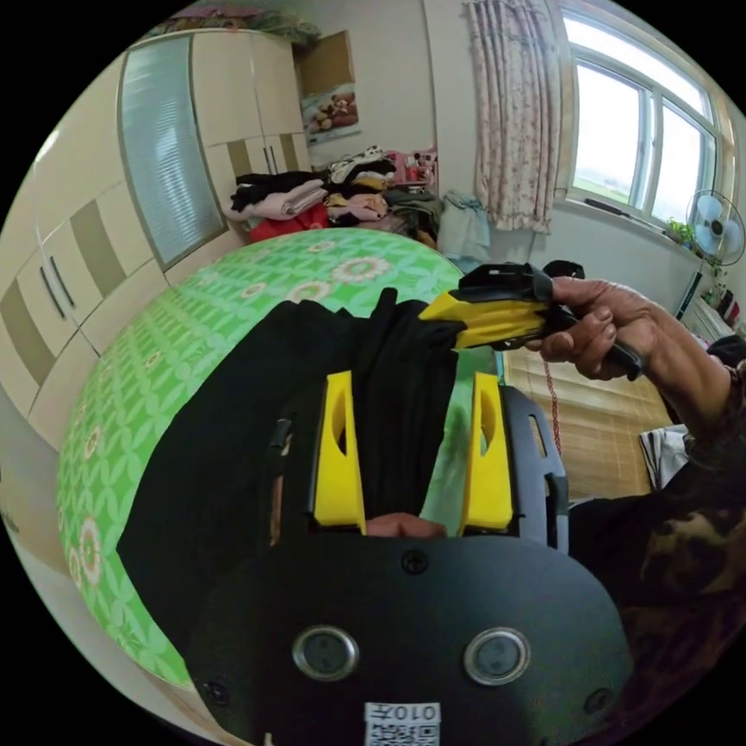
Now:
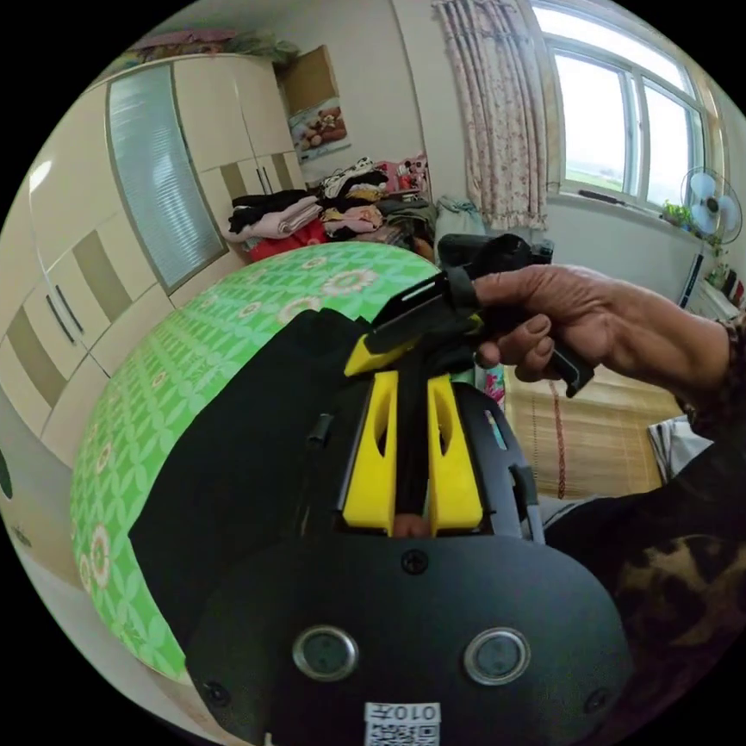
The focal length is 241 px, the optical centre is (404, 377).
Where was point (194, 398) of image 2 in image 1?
[192, 381]
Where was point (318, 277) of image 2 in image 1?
[327, 262]
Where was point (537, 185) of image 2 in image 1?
[545, 190]
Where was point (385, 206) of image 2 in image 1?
[391, 196]
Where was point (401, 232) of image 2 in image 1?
[405, 223]
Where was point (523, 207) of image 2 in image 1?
[529, 209]
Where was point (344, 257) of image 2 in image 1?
[353, 244]
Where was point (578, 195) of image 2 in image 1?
[584, 204]
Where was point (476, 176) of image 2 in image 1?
[486, 174]
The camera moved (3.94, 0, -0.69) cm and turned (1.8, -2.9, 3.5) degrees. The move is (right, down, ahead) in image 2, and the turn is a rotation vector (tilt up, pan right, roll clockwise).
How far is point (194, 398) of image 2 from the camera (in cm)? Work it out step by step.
In image 1: (192, 381)
Lens distortion: too large to triangulate
Depth by eye ~ 31.6 cm
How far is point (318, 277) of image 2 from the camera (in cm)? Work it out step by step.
In image 1: (327, 262)
Lens distortion: too large to triangulate
Depth by eye ~ 54.6 cm
